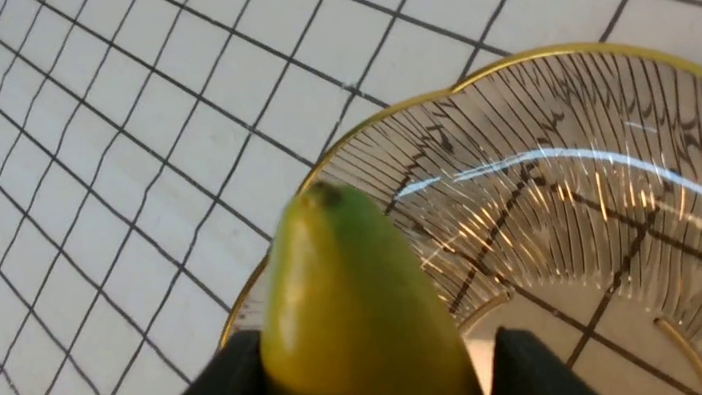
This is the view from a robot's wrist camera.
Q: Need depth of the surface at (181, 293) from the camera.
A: Roughly 37.6cm.
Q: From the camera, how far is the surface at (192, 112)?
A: Roughly 41.1cm.
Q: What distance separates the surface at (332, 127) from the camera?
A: Roughly 34.8cm.
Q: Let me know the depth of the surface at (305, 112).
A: Roughly 36.0cm.
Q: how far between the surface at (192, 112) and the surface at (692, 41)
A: Roughly 26.1cm.
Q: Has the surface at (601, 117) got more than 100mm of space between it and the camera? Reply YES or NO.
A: YES.
